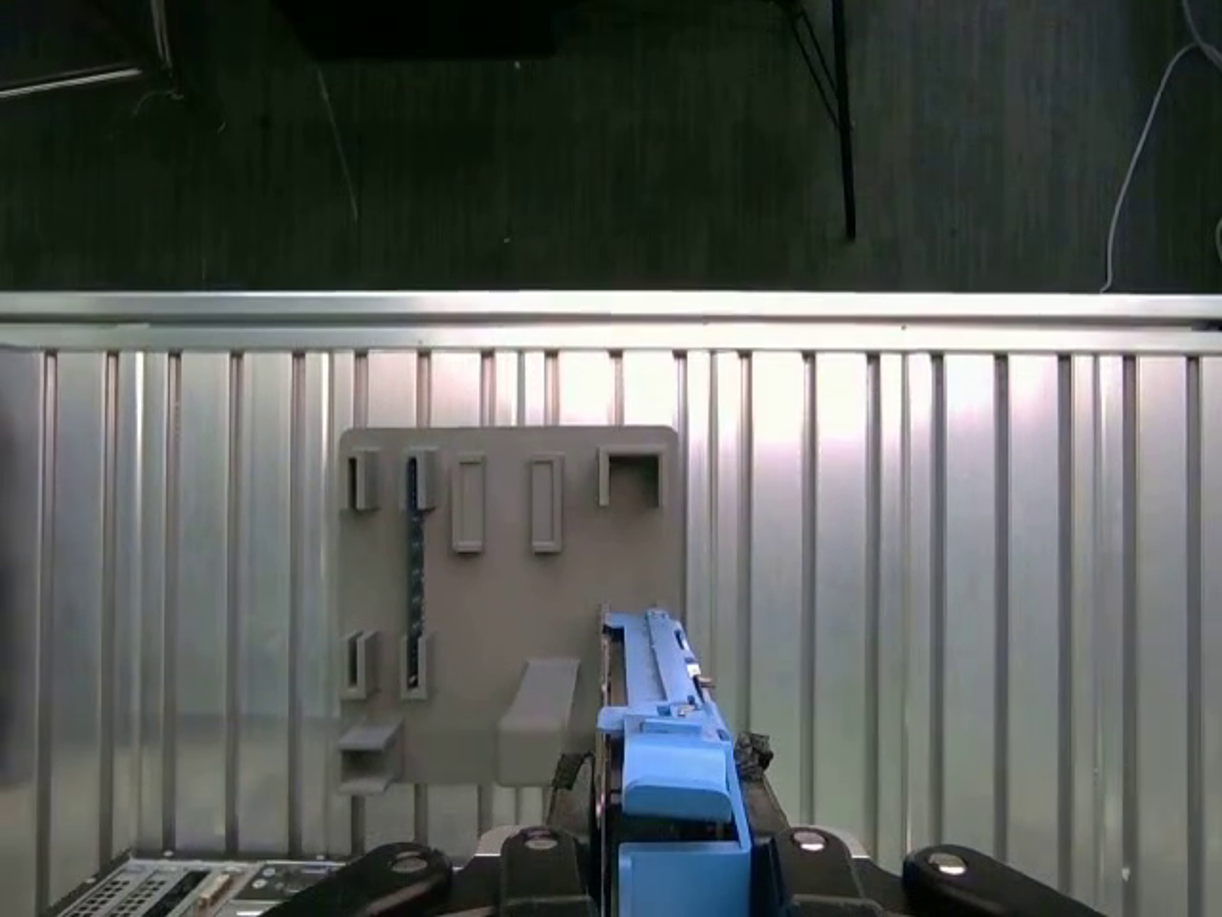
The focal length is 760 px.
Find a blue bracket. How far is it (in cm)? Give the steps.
Pixel: (680, 774)
Opposite edges: (622, 771), (732, 758)
Span in the image = √((732 - 622)² + (771 - 758)²) = 111 px
Actual span ≈ 1.9 cm
Depth = focal length · actual span / span in the image = 760 · 1.9 / 111 = 13.0 cm
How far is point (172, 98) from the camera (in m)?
1.191
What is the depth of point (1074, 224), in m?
1.260
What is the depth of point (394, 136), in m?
1.277
